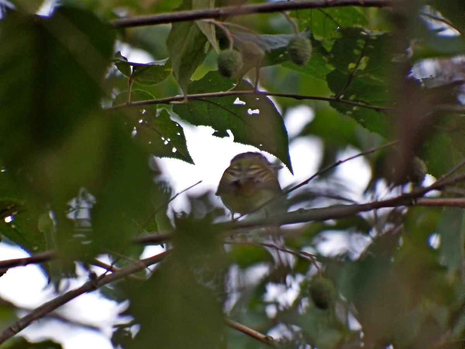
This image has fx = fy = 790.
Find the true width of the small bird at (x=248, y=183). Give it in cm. 5.1 centimetres
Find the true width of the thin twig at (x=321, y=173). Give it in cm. 0.3 centimetres
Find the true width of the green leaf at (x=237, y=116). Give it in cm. 4.9 centimetres
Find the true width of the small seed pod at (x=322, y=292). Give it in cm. 1.8 centimetres
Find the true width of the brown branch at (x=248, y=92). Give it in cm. 0.4 centimetres
